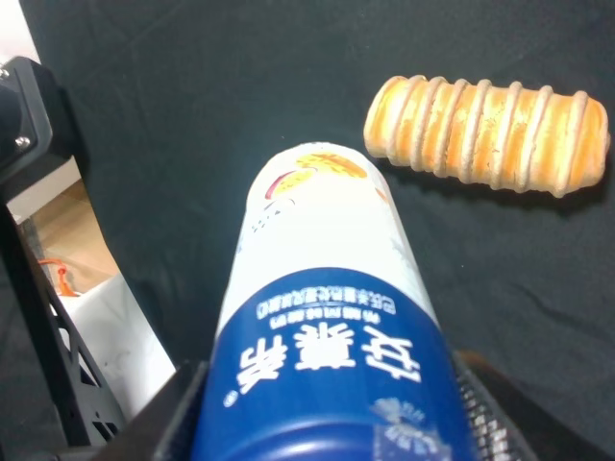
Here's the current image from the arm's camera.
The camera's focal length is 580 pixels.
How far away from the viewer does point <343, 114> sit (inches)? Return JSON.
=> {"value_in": 16.7}
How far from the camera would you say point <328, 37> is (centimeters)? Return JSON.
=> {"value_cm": 43.8}
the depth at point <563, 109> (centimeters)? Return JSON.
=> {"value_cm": 33.4}
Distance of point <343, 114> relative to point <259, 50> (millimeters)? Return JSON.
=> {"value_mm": 93}
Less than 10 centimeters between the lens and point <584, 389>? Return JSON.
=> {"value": false}
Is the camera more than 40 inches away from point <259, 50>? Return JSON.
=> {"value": false}
